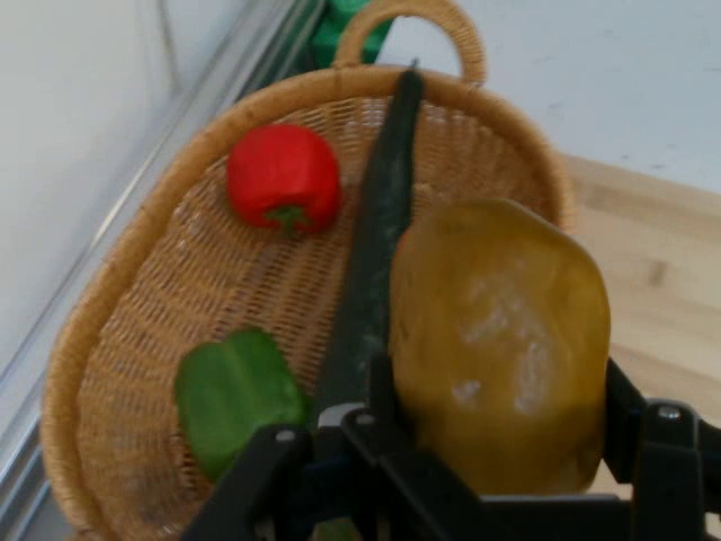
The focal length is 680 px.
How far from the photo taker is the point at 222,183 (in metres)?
0.479

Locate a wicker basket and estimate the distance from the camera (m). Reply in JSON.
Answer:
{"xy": [123, 303], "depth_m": 0.423}

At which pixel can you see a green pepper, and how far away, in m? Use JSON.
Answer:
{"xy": [236, 397], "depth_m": 0.359}

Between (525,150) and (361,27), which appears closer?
(525,150)

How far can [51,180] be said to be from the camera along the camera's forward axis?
525 mm

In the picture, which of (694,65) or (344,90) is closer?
(344,90)

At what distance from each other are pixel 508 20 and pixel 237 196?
13.57 inches

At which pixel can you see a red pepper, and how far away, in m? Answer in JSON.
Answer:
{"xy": [285, 177], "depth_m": 0.441}

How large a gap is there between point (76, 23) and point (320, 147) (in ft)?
0.719

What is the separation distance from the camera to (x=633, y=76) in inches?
22.65

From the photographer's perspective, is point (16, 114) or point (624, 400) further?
point (16, 114)

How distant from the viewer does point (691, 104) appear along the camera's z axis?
54.6cm

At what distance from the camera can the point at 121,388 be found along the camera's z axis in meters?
0.413

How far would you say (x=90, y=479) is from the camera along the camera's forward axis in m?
0.368

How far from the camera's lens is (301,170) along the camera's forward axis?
0.443 metres

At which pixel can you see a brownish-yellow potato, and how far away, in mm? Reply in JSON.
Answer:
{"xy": [499, 344], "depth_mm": 145}

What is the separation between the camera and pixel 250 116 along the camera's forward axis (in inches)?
18.93

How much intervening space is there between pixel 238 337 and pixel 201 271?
97mm

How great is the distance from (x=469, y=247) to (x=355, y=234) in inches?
10.21

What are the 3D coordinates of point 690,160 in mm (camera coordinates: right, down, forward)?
(246, -82, 515)

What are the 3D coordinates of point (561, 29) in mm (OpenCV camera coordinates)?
(182, -218, 624)
